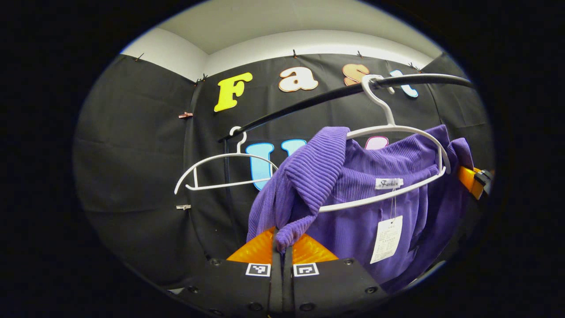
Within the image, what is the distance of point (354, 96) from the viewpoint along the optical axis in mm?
634

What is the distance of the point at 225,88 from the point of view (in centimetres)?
82.0

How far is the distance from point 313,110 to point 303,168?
66.9 centimetres

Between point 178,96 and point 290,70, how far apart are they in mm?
852

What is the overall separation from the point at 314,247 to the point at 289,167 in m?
0.078

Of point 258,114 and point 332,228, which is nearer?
point 332,228

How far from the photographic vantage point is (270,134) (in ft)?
2.436

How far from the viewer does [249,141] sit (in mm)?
769

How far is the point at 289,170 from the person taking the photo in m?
0.118

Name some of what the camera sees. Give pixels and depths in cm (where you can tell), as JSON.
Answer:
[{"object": "purple ribbed sweater", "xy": [353, 176], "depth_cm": 14.8}, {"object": "white hanger", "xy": [397, 128]}, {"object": "white paper tag", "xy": [387, 238], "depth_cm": 13.2}, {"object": "black rail", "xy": [309, 103], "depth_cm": 22.4}]

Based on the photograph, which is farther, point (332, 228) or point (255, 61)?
point (255, 61)

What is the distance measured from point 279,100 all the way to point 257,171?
0.469 meters

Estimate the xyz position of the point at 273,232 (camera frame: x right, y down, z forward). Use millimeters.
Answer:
(-7, 73, 113)

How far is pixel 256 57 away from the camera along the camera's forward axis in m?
0.831

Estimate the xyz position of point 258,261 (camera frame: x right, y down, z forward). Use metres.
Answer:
(-0.015, 0.074, 0.069)

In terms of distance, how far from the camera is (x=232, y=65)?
34.28 inches

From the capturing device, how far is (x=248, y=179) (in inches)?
30.38

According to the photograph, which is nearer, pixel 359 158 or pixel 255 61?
pixel 359 158
